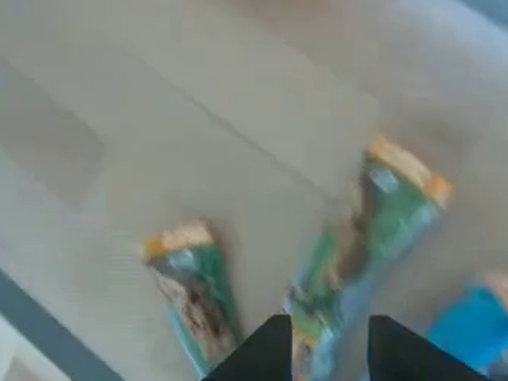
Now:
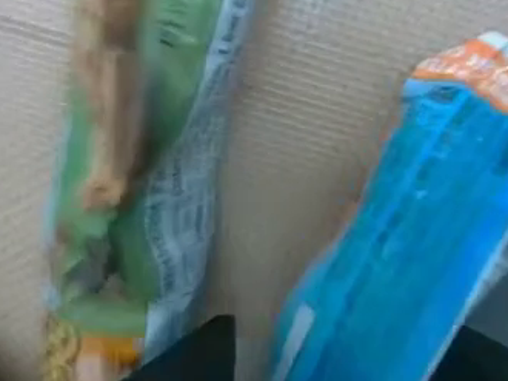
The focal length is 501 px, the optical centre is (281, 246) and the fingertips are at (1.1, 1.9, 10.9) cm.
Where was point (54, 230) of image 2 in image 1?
[301, 282]
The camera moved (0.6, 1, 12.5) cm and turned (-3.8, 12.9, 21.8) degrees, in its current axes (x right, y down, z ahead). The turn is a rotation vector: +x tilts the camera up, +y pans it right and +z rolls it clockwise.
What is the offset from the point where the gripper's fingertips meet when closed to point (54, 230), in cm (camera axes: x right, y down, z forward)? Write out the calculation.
In image 1: (301, 282)
Lens distortion: small
Corrected for the turn = (301, 282) rotated by (3.8, -12.9, -21.8) degrees = (196, 261)
Shift in x = 196 - 54 = 142 px
Pixels from centre = 196 - 281 = -85 px
Depth = (focal length × move right - pixels from centre × move ahead) / shift = (501 × 0.6 - (-85) × 12.5) / 142 = (300.6 - (-1062.5)) / 142 = 1363.1 / 142 = 9.6 cm
Right of the camera = (x - centre x) × depth / focal length = (54 - 281) × 9.6 / 501 = -4.3 cm
Down from the camera = (y - centre y) × depth / focal length = (230 - 246) × 9.6 / 501 = -0.3 cm
Offset = (right, down, depth) - fingertips = (-4.3, -0.3, 9.6) - (1.1, 1.9, 10.9) = (-5.4, -2.2, -1.3) cm
Would closing now pinch that exact spot? no
